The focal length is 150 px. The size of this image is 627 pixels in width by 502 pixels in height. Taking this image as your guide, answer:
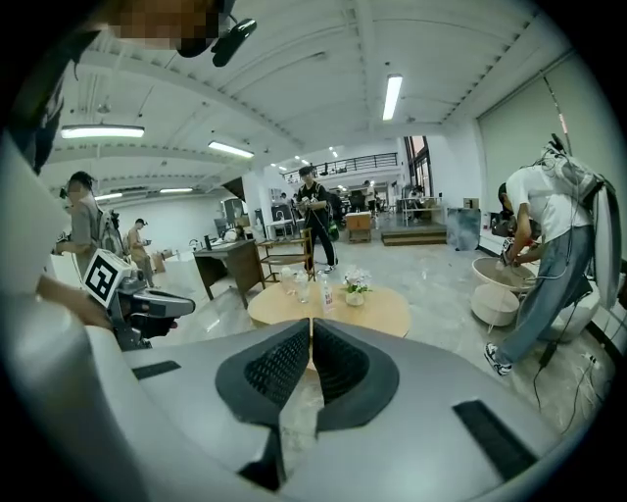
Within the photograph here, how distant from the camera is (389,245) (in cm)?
310.6

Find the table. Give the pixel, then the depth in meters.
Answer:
[343, 316], 0.742 meters

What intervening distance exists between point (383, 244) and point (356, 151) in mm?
3896

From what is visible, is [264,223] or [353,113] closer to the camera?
[353,113]

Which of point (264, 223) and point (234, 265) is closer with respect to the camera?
point (234, 265)

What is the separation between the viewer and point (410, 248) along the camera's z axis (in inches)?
107.02

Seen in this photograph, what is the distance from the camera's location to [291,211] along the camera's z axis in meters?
4.649

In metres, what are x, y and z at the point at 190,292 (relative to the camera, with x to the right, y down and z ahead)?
(-2.246, 0.795, 2.233)

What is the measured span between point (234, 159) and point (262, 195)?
1.369 m

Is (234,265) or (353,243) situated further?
(353,243)

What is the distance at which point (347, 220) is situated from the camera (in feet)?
11.735

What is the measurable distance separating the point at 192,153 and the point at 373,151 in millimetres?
5675

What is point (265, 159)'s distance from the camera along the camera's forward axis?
3.977 m

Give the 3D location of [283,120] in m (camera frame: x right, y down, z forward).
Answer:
(-0.566, -2.526, 2.338)

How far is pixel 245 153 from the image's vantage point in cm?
285.0

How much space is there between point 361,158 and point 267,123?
3.888 metres

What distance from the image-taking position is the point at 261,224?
4.806 m

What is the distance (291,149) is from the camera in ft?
11.877
